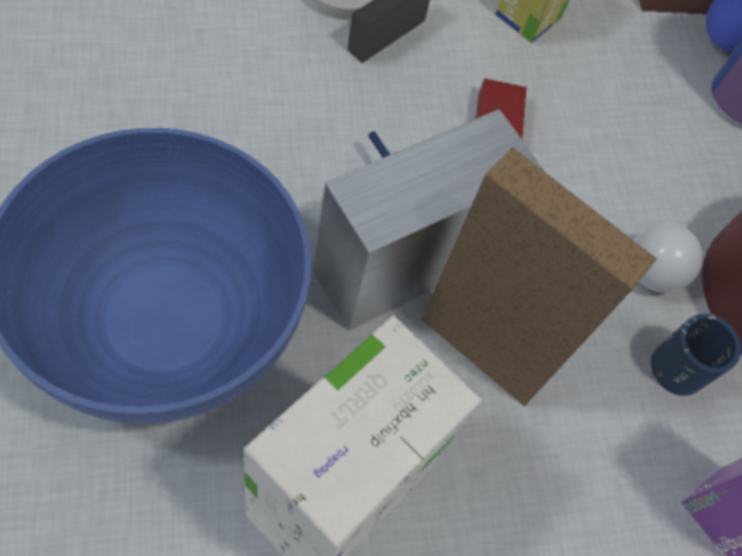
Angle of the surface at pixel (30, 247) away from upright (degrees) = 23
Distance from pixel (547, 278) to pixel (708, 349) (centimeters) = 16.2
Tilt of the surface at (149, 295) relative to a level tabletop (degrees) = 0
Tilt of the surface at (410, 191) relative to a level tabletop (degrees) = 0
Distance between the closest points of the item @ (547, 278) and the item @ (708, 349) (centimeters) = 6.4
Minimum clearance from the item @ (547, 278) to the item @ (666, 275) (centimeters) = 8.2
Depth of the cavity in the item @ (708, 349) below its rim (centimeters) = 3.6
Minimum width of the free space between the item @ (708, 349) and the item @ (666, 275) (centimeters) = 2.4
